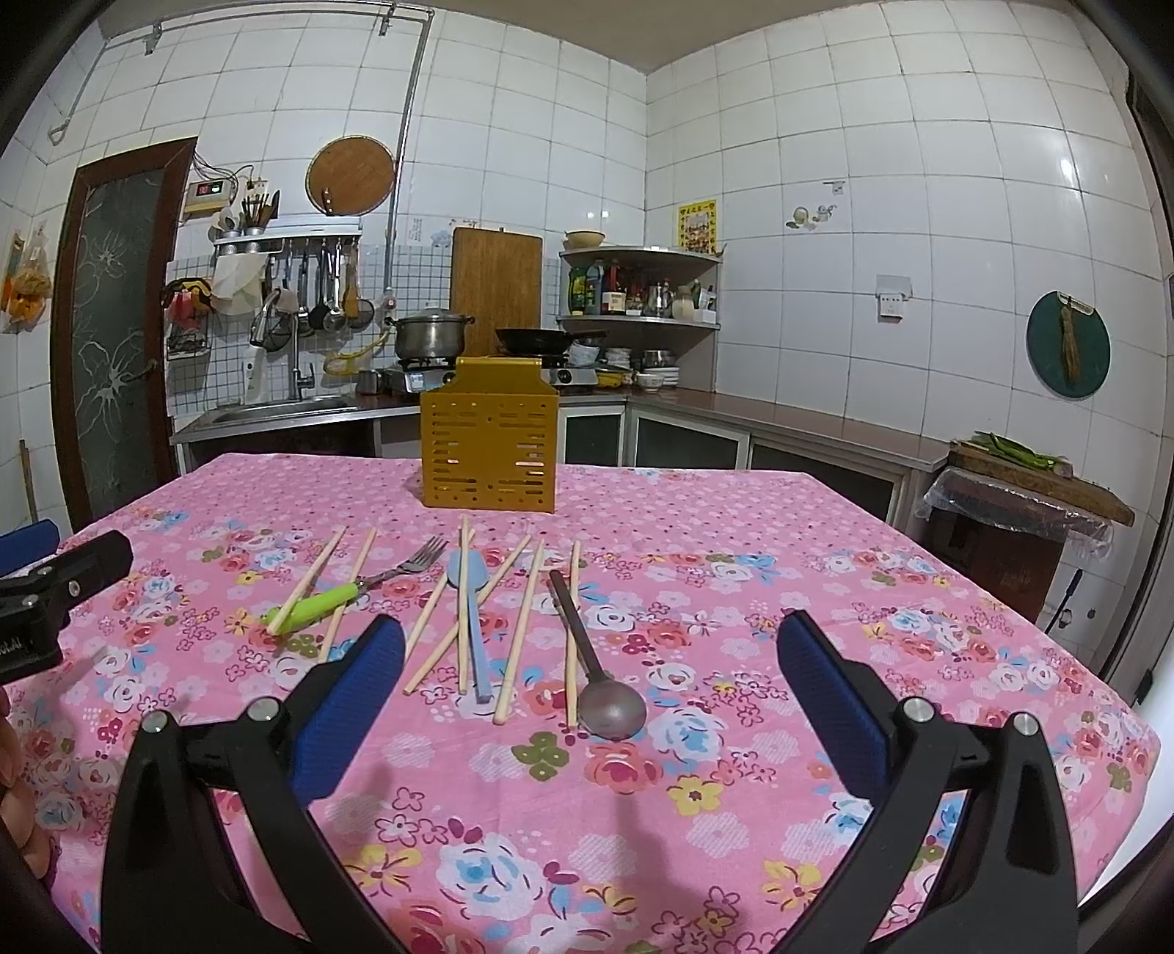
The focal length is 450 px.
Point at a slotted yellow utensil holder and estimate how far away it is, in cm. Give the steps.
Location: (489, 456)
Edge pixels: (421, 431), (558, 436)
Size in the image = √((558 - 421)² + (436 - 431)²) = 137 px
True size ≈ 15.3 cm
Depth = focal length · true size / size in the image = 450 · 15.3 / 137 = 50.3 cm
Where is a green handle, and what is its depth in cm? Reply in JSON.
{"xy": [345, 591], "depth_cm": 28.7}
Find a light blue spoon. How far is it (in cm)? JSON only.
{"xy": [474, 583], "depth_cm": 33.3}
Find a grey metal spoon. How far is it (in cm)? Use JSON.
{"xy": [599, 690], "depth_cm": 23.0}
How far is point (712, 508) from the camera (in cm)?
53.7
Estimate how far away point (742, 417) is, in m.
1.256
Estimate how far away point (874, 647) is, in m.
0.265
